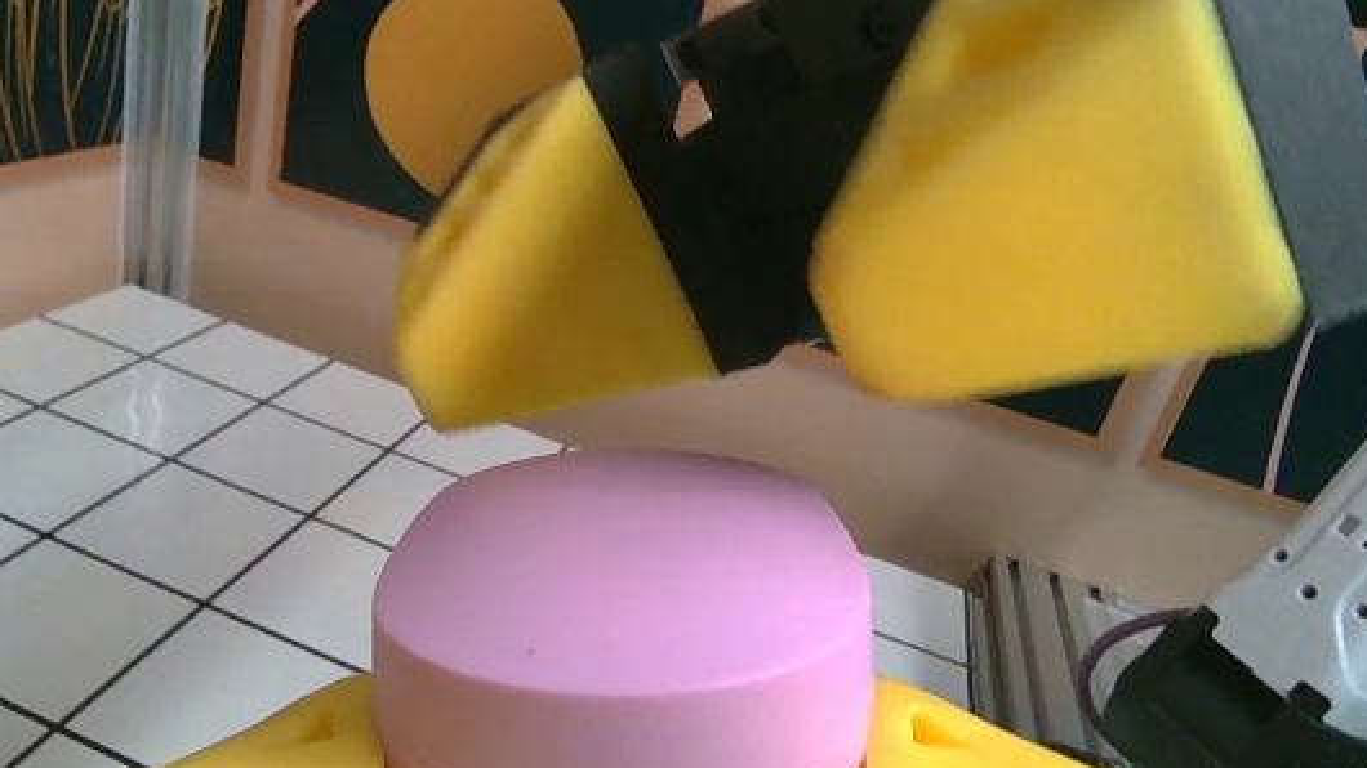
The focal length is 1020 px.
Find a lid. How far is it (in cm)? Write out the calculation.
Position in the image: (617, 627)
Edge pixels: (375, 631), (870, 631)
Size in pixels = 870 - 375 = 495 px
Actual size ≈ 3.5 cm
Depth = focal length × actual size / size in pixels = 1020 × 3.5 / 495 = 7.2 cm
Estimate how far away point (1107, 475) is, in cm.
72.1
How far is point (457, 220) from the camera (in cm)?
16.0
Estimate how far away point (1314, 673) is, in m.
0.39
